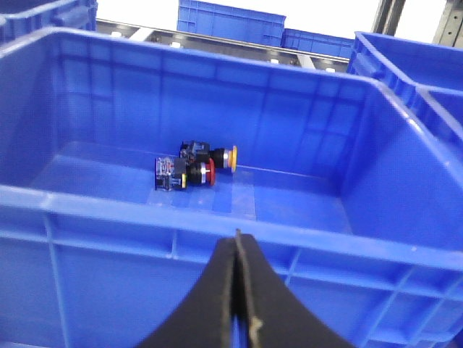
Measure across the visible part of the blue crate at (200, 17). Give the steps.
True size ~ 42.1 cm
Edge pixels: (178, 14), (282, 31)
Apparent size = sqrt((282 - 178)**2 + (31 - 14)**2) = 105 px
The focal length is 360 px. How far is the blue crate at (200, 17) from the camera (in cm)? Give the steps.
Depth = focal length * true size / apparent size = 360 * 42.1 / 105 = 144.3 cm
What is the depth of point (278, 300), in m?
0.076
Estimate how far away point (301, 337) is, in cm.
6.3
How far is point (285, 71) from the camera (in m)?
0.456
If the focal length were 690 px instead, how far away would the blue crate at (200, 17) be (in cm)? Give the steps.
Depth = focal length * true size / apparent size = 690 * 42.1 / 105 = 276.7 cm
